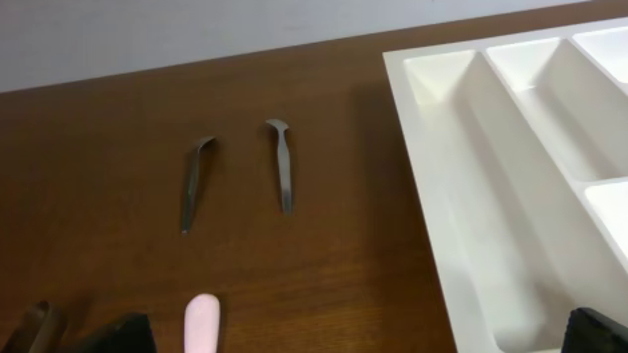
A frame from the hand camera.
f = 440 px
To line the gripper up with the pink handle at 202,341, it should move 9.5 centimeters left and 12.9 centimeters down.
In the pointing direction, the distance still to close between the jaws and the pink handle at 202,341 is 11.9 centimeters.
